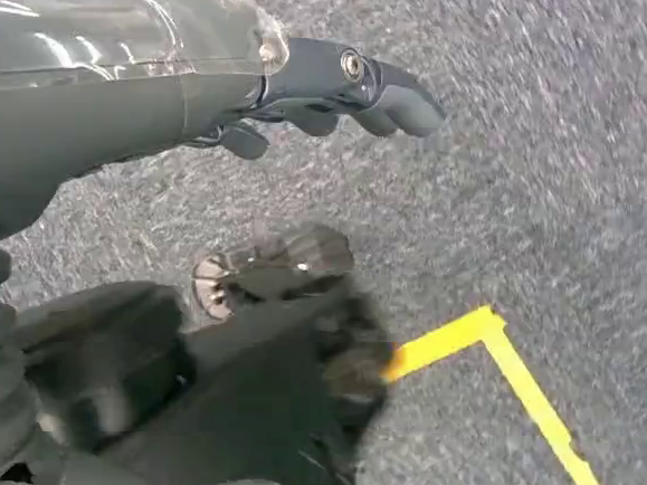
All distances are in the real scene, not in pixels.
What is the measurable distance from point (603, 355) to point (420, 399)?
240 mm

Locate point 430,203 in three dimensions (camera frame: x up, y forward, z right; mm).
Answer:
(47, 580, 131)

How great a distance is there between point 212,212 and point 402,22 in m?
0.318

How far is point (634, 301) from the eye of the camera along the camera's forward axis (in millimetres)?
582

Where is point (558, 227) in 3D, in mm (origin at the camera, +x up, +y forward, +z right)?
(19, 573, 287)

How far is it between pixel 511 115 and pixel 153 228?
1.498 feet

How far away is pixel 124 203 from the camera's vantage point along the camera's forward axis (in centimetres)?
60.3

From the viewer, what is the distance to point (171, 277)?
0.616m

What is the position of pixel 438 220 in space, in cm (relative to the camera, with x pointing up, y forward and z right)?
(2.7, 58.3, 14.1)

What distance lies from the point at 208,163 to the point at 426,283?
0.307 meters

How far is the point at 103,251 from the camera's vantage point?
61.7cm

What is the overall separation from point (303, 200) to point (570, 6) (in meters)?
0.380

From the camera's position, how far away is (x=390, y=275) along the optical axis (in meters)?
0.599

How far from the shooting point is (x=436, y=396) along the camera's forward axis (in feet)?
2.040

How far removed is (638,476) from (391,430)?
33.7 centimetres

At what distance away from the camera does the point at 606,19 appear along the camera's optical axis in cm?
52.8

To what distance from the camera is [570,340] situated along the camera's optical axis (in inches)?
23.47

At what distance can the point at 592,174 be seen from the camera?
0.559 meters
